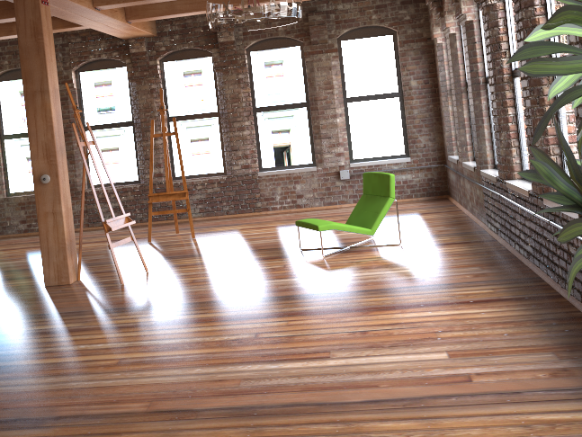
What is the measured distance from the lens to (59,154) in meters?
8.31

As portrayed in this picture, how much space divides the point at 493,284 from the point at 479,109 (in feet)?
10.4

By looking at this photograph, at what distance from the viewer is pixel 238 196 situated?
13.0 meters

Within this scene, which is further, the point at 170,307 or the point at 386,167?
the point at 386,167

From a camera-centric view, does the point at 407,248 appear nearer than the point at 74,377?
No

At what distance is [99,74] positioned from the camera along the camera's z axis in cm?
1312

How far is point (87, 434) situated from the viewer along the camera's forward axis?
163 inches

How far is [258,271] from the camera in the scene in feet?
26.8

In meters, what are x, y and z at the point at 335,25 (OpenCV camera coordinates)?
(0.72, -3.07, 12.53)

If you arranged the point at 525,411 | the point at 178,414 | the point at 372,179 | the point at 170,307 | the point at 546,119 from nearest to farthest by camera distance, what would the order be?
1. the point at 546,119
2. the point at 525,411
3. the point at 178,414
4. the point at 170,307
5. the point at 372,179

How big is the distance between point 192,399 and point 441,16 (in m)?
7.56

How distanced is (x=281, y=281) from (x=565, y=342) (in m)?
3.07

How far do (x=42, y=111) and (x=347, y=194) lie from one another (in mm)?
5950

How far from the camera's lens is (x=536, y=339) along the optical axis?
16.7ft

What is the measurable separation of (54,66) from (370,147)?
237 inches

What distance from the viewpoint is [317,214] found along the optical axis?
1231 cm

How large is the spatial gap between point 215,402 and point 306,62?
903 cm

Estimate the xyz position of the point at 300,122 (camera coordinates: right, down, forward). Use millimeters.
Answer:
(162, -1563, 12967)

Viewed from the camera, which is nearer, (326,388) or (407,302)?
(326,388)

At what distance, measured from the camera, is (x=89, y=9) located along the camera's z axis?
9330 mm

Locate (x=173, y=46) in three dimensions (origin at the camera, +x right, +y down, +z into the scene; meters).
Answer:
(-1.92, -2.81, 12.74)

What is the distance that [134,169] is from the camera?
43.5 feet

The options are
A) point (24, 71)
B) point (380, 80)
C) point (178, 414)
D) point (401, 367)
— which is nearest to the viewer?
point (178, 414)
